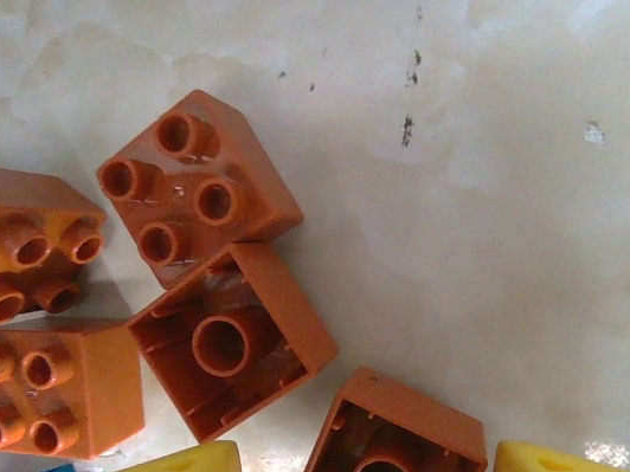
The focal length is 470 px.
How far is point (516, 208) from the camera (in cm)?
10.3
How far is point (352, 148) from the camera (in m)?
0.109
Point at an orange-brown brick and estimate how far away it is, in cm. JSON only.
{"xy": [42, 225], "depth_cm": 10.6}
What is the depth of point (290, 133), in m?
0.112
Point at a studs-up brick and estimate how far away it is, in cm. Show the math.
Pixel: (194, 186)
Opposite edges: (128, 228), (262, 147)
Size in pixels = sqrt((262 - 128)**2 + (228 - 147)**2) = 157 px
Real size ~ 3.5 cm
Distance from the camera = focal length * real size / size in pixels = 470 * 3.5 / 157 = 10.5 cm
